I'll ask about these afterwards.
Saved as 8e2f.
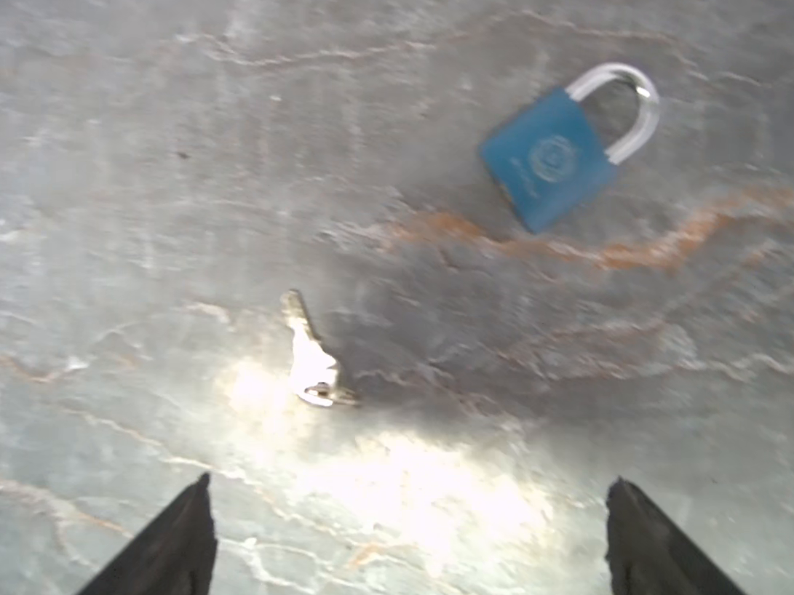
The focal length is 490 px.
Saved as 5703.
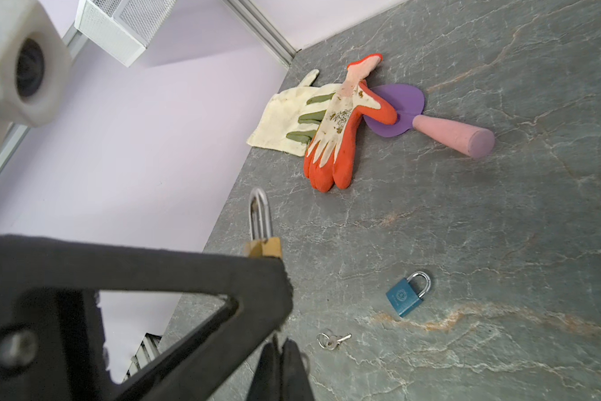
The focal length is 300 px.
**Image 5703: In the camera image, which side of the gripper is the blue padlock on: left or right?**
Right

